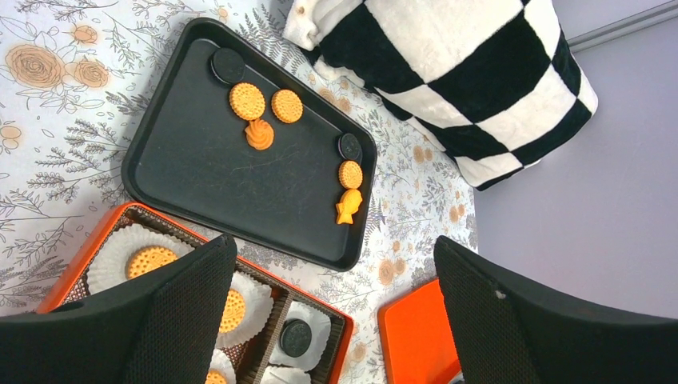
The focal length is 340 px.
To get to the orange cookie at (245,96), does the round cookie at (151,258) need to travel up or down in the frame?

up

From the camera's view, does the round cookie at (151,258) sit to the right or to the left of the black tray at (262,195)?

left

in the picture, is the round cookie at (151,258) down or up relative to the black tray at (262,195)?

down

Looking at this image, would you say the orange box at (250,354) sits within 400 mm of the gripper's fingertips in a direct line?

yep

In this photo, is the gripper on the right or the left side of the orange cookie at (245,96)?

right

